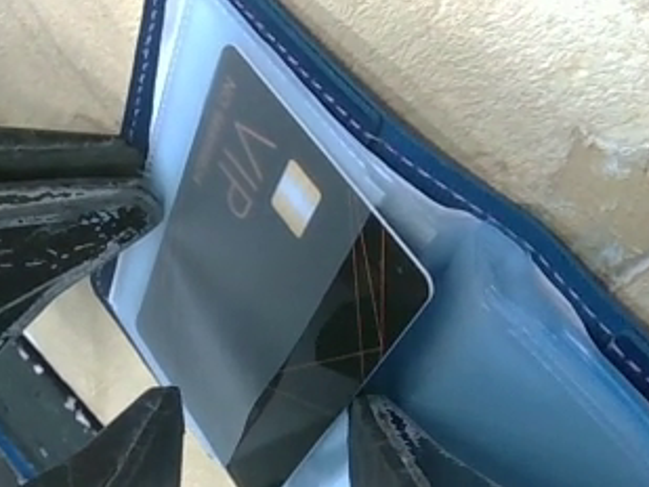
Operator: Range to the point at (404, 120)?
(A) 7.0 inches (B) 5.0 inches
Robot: B
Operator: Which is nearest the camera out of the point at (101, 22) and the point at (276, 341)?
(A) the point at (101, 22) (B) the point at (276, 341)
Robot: B
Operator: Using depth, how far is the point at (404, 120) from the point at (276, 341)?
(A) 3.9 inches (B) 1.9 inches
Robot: B
